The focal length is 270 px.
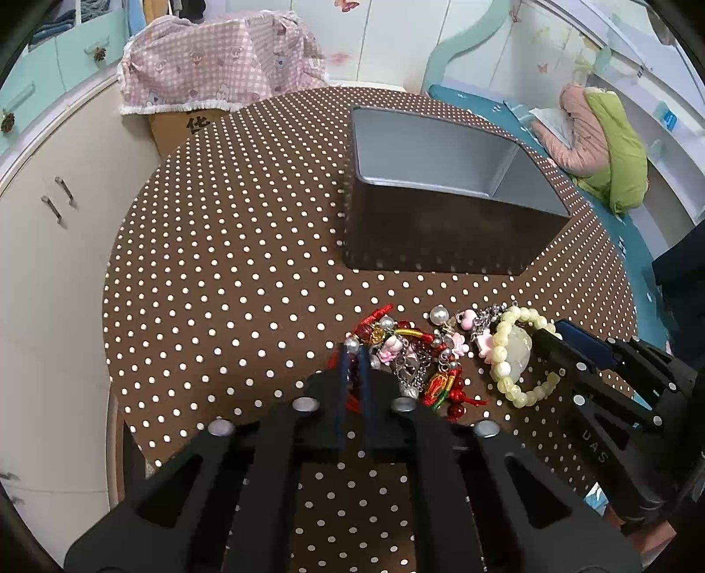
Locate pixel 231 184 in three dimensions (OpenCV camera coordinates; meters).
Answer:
(-0.103, -0.085, 0.205)

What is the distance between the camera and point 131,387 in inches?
4.44

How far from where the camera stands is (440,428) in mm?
65

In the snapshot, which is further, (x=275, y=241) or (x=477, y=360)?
(x=275, y=241)

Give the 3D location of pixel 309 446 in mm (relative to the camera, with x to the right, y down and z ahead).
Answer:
(-11, 43, 62)

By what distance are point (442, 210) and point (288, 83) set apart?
1212 millimetres

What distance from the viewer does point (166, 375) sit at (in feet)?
0.404

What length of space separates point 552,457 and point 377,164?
25.7 centimetres

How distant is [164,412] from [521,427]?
0.210 meters

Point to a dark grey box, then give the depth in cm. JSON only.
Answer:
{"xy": [445, 212], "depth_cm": 12.9}

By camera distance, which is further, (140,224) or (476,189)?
(476,189)

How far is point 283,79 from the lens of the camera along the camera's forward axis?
904mm

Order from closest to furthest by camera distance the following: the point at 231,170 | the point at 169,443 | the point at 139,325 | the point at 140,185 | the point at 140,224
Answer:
1. the point at 169,443
2. the point at 139,325
3. the point at 140,224
4. the point at 231,170
5. the point at 140,185

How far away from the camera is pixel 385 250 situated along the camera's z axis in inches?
6.13

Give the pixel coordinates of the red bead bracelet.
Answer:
(348, 366)

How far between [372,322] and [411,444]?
8.9 cm

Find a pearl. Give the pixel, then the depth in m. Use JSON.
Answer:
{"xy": [439, 315], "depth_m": 0.151}

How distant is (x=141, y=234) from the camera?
0.560 ft

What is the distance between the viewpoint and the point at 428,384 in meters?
0.129

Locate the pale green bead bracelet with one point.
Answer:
(516, 353)

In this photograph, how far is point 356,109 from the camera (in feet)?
0.529

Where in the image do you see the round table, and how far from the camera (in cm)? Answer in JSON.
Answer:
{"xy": [220, 265], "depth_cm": 16.3}
